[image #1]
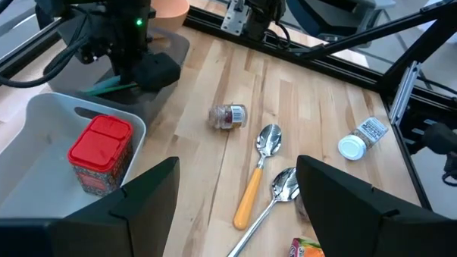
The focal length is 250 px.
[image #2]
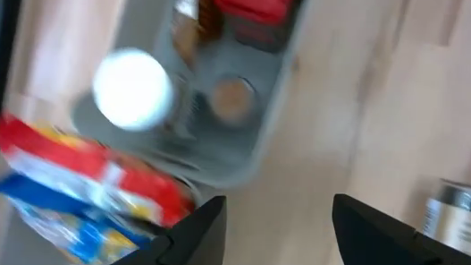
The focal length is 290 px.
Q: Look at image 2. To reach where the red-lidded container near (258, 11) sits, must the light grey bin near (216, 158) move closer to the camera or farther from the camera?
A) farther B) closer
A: B
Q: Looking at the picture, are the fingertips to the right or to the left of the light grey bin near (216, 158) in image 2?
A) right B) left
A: A
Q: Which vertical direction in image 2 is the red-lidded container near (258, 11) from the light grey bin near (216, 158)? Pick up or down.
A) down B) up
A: B
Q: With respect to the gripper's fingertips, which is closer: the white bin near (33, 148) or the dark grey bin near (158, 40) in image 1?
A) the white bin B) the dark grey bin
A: A
